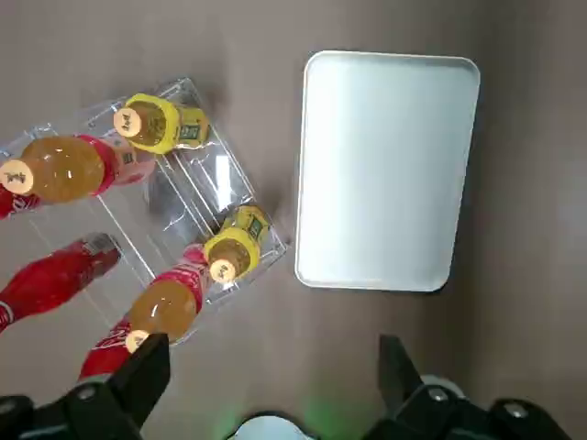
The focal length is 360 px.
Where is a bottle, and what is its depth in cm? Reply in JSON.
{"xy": [51, 280], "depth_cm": 35.1}
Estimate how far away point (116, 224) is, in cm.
59.7
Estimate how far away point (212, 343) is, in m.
0.65
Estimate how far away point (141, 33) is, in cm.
52.7
